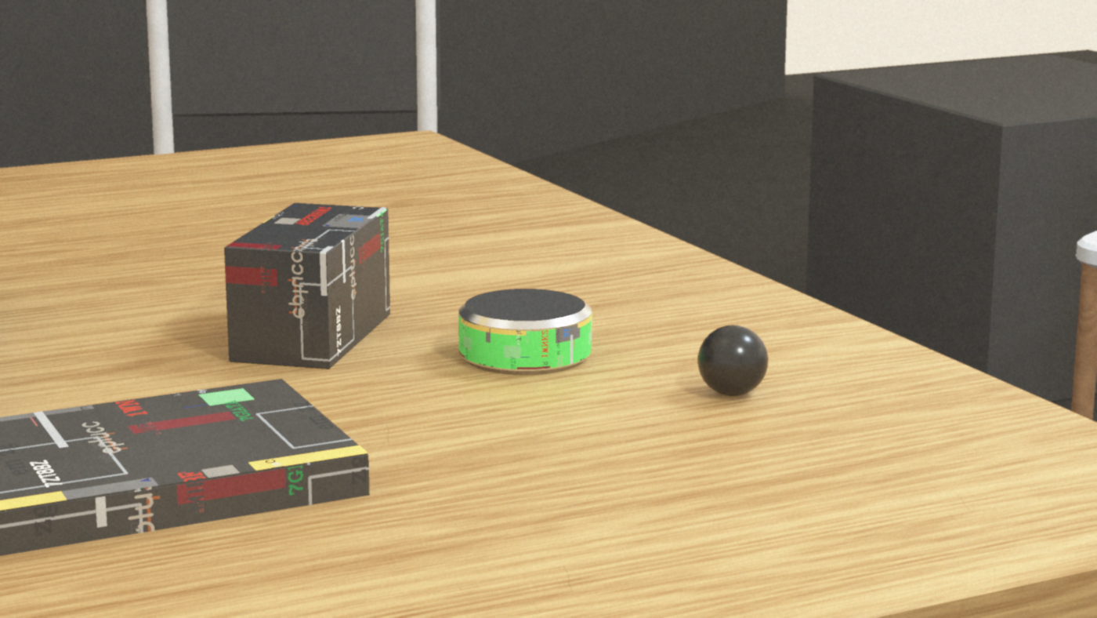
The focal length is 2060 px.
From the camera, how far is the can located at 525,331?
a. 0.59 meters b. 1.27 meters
b.
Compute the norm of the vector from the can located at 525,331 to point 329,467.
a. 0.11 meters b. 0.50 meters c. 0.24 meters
c.
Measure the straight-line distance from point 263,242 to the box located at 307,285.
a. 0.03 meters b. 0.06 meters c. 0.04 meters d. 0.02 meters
c.
